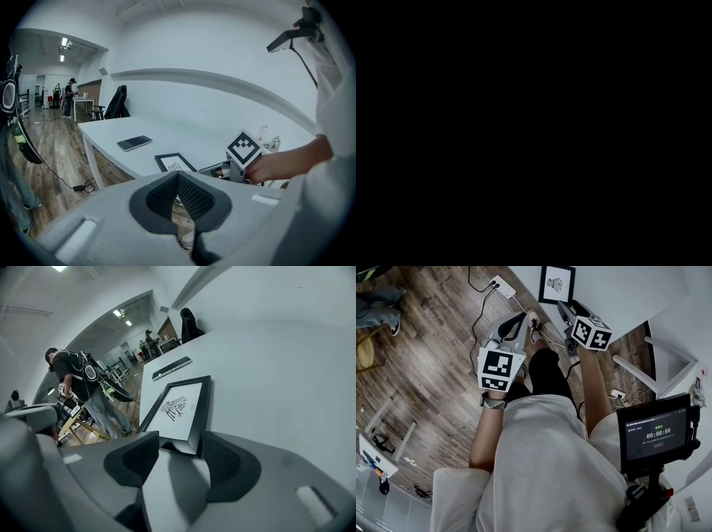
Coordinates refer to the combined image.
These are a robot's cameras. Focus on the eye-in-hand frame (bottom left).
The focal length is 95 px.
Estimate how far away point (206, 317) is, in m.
1.32
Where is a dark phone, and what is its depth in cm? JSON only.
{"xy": [172, 367], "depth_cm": 32.9}
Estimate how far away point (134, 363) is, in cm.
524.4
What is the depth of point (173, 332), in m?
3.56
